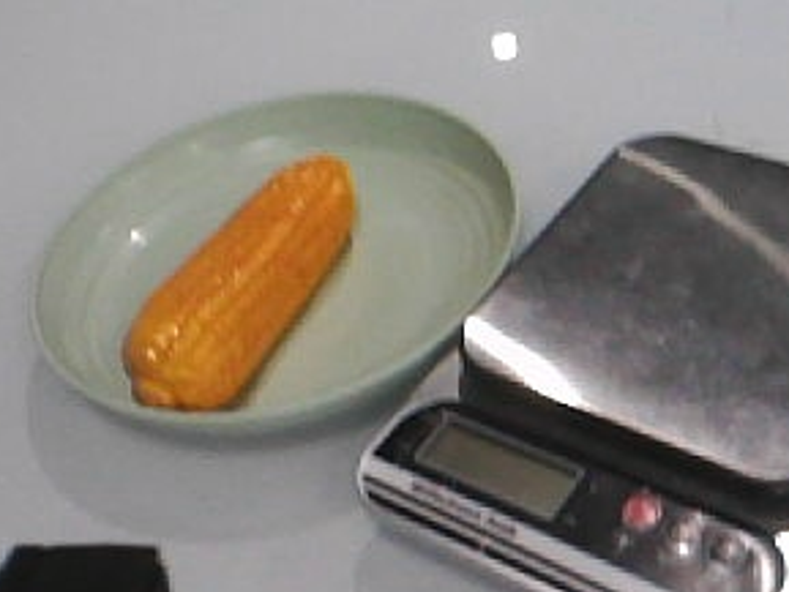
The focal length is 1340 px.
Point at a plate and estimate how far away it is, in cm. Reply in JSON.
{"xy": [435, 230], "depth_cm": 55.6}
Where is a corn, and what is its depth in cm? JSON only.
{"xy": [227, 304], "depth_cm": 48.4}
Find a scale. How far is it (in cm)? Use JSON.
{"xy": [648, 432], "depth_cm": 41.6}
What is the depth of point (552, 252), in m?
0.485
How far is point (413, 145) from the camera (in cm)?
59.1
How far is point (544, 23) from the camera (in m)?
0.689
